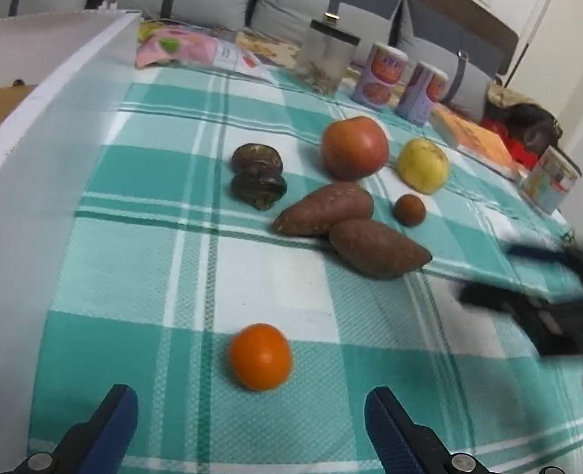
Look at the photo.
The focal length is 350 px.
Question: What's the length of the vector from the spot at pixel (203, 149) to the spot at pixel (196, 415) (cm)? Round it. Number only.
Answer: 24

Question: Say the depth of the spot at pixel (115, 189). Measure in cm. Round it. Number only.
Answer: 24

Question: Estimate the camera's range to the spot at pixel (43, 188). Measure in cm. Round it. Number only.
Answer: 14

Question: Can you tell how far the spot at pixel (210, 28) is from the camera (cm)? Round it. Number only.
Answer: 109

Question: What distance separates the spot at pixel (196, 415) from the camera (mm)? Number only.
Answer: 144

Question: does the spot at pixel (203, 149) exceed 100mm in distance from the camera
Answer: Yep.

